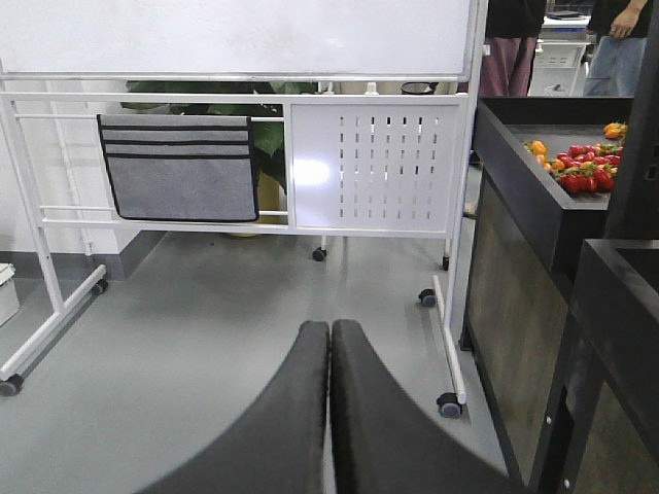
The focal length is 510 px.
1. Depth reading at pixel [215, 267]?
~2.04 m
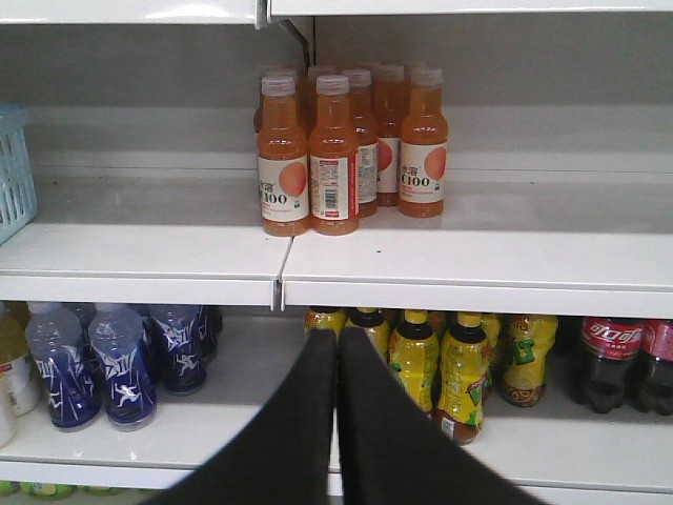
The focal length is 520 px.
2. Depth reading at pixel [131, 270]?
~0.60 m
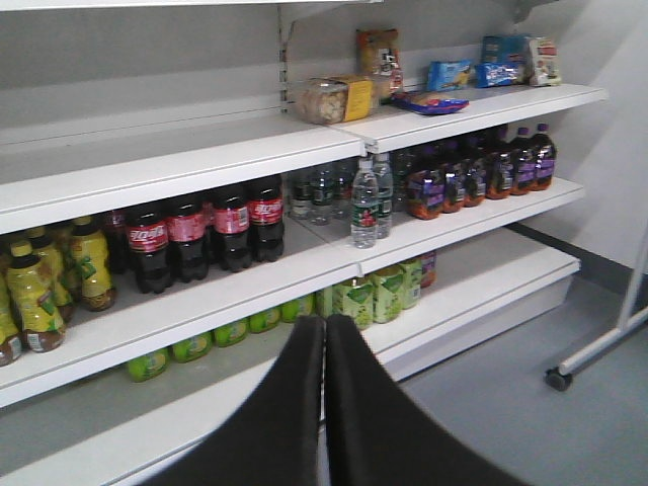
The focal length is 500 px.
3. Depth reading at pixel [628, 64]?
~1.55 m
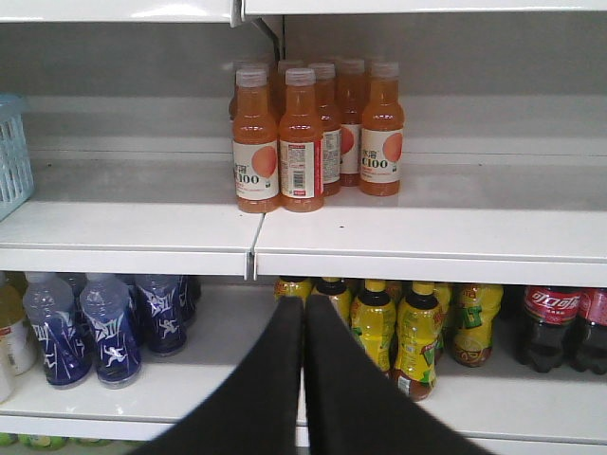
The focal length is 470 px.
4. Depth reading at pixel [333, 219]?
~0.66 m
